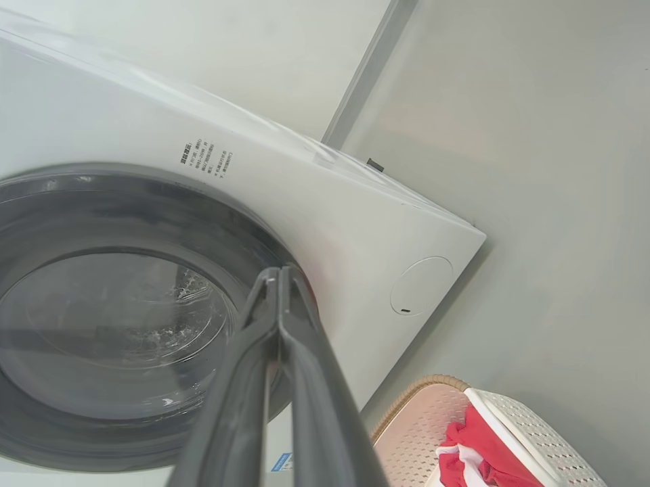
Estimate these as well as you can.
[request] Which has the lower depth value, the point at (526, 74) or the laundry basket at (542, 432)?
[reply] laundry basket at (542, 432)
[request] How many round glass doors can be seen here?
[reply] One
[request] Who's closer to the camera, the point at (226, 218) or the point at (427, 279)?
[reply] point at (226, 218)
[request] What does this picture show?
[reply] A dark grey gripper reaches in front of a white front-loading washing machine, with a pale woven basket holding red and white fabric on the floor beside it.
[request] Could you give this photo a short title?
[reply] Gripper Beside a Washing Machine
